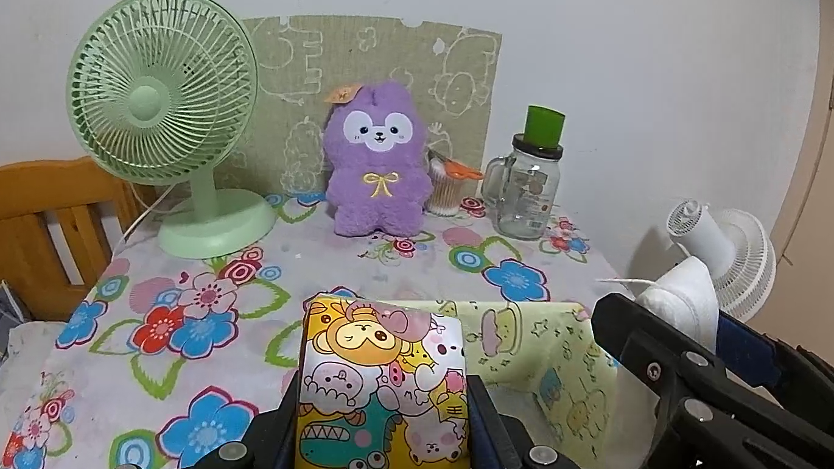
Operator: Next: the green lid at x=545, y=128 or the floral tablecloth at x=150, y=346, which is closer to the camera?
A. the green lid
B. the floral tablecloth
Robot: B
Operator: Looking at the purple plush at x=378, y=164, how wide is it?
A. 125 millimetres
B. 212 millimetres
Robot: A
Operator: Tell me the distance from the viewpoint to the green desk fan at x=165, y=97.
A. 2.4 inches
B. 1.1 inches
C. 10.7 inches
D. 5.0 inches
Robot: C
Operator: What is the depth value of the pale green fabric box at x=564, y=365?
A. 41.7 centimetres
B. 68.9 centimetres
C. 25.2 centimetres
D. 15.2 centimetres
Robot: C
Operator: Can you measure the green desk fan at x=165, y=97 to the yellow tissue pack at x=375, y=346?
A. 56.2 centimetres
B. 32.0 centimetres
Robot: B
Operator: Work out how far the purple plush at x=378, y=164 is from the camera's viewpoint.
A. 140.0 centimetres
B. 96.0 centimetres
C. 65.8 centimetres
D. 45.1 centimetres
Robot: D
